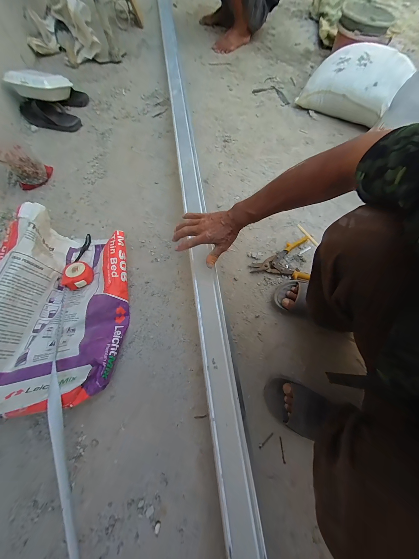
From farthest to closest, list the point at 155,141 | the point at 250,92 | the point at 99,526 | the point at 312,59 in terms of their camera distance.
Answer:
the point at 312,59 → the point at 250,92 → the point at 155,141 → the point at 99,526

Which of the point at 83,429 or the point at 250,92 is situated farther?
the point at 250,92

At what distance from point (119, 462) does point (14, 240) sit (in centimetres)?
61.5

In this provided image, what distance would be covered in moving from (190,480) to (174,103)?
1239 mm

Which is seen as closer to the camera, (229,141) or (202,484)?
(202,484)

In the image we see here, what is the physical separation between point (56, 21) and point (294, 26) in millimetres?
1429

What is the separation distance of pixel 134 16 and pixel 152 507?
88.04 inches

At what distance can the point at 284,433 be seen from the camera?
49.0 centimetres

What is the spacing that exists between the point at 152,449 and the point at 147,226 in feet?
2.12

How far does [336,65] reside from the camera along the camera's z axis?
841mm

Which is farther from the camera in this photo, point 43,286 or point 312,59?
point 312,59

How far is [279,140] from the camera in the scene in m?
0.87

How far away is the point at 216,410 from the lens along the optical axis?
41.8 centimetres

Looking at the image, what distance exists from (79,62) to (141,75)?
1.100 feet

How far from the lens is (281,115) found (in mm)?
936

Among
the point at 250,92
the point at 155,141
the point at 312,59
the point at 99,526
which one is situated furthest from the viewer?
the point at 312,59

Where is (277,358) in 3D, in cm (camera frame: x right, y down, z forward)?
(19.3, 22.2, 54.6)

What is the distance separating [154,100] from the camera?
947 mm

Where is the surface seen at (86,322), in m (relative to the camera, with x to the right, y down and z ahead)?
(-0.325, 0.113, 0.512)

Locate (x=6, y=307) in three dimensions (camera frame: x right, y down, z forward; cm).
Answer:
(-47.2, 6.5, 44.8)

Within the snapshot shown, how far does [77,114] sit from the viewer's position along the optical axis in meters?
0.86

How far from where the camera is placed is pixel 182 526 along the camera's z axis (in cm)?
41.3

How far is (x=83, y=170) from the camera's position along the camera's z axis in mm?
764
